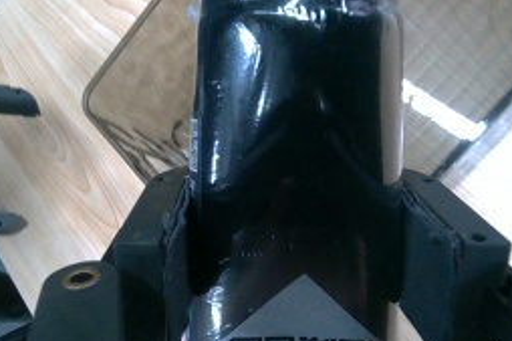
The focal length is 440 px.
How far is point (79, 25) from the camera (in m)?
0.346
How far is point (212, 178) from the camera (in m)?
0.082
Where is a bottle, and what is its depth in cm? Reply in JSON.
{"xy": [297, 120], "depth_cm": 7.7}
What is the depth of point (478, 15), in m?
0.220
